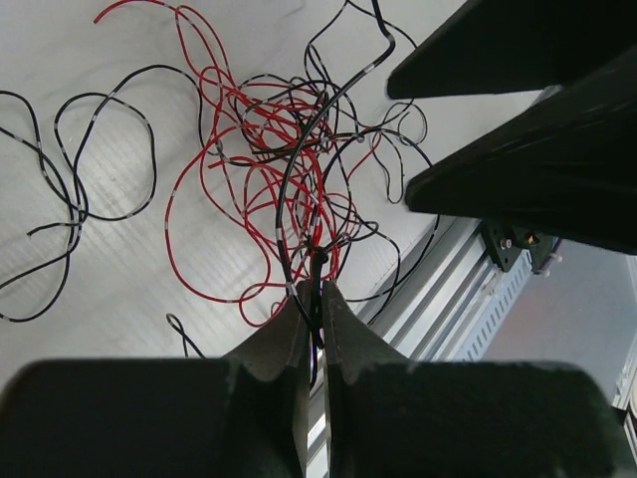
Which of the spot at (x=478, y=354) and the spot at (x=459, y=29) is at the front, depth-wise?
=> The spot at (x=459, y=29).
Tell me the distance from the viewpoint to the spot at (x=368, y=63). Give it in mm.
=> Approximately 314 mm.
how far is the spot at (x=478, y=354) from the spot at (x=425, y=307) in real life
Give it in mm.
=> Approximately 108 mm.
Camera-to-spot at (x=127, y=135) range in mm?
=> Approximately 209 mm.
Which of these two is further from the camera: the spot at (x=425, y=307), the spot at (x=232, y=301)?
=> The spot at (x=425, y=307).
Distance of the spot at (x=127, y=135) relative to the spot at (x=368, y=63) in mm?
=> Approximately 198 mm.
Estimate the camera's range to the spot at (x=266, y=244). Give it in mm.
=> Approximately 261 mm.
